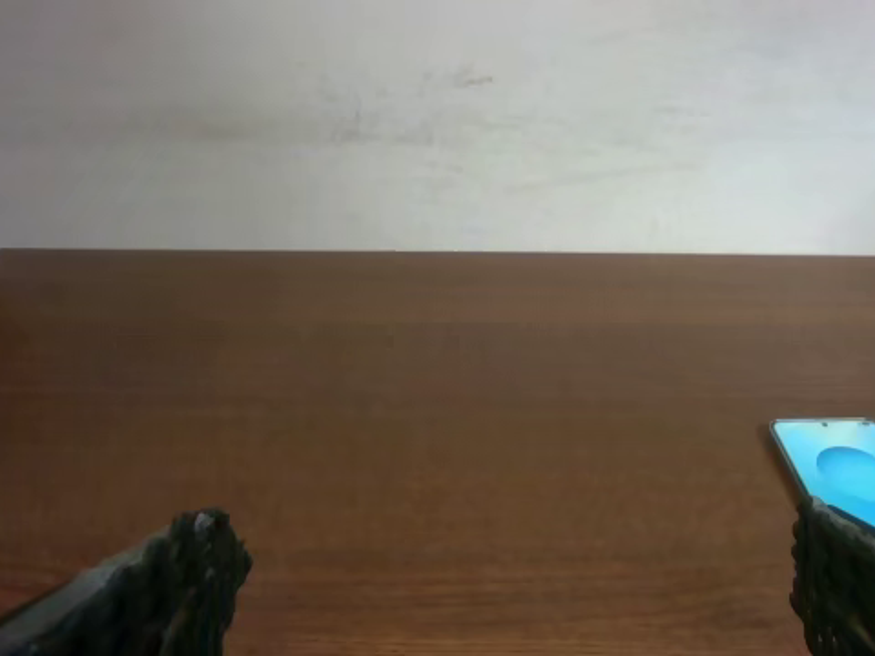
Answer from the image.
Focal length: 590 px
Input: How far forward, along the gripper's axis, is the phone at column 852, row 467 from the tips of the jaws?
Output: around 7.8 in
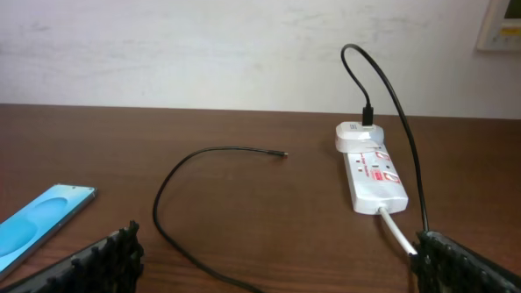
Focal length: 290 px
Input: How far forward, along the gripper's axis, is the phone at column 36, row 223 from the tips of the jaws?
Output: around 7.1 in
